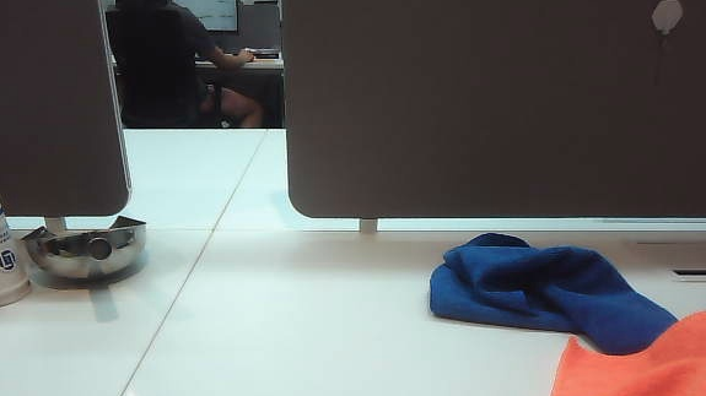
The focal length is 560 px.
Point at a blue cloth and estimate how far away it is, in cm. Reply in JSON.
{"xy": [540, 291], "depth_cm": 50.2}
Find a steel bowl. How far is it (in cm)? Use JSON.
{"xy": [85, 250], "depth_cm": 55.7}
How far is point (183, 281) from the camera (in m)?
0.58
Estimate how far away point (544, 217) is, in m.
0.70
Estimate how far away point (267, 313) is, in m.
0.52
